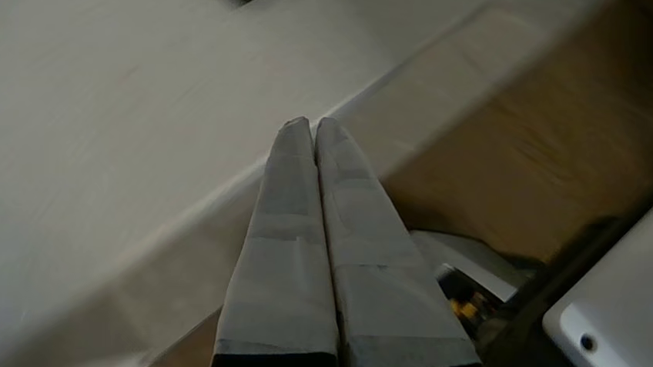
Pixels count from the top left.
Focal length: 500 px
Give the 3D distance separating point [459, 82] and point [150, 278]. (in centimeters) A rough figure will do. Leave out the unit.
29
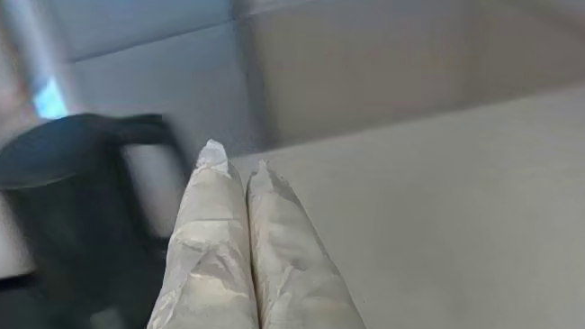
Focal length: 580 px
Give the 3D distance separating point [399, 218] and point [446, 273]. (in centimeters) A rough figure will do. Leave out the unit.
11
